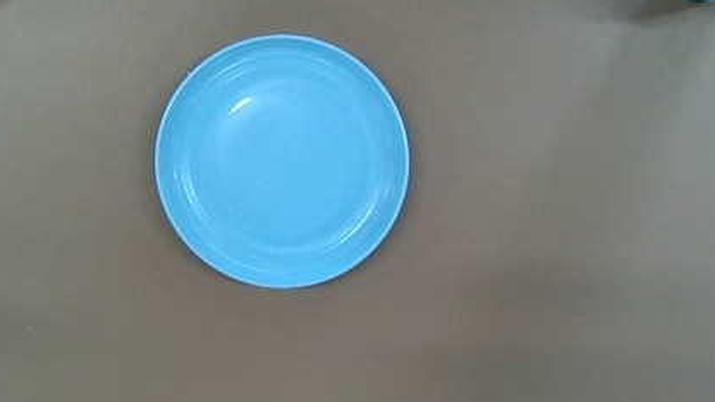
1. For my lab report, what is the width of the blue plate? (Unit: cm)
20
